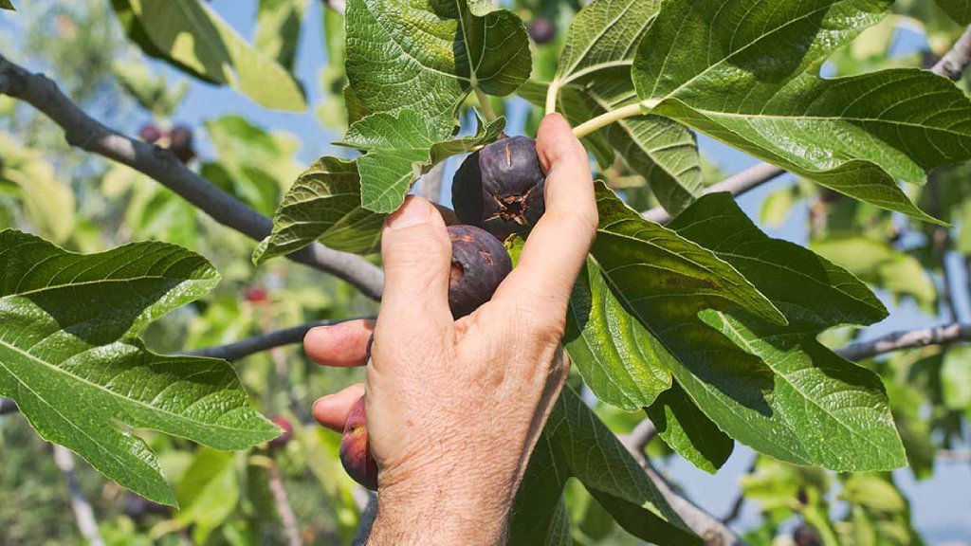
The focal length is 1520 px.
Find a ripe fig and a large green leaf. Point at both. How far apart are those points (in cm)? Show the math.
Ripe fig: at (501, 188), depth ~ 62.1 cm
Large green leaf: at (791, 356), depth ~ 66.6 cm
Difference in the image plane ~ 14.6 cm
Depth difference = 66.6 - 62.1 = 4.5 cm
Straight-line distance = sqrt(difference in the image plane**2 + depth difference**2) = sqrt(14.6**2 + 4.5**2) = 15.3 cm
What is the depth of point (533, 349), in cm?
57.6
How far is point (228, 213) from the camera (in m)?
0.792
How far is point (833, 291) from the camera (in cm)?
66.5
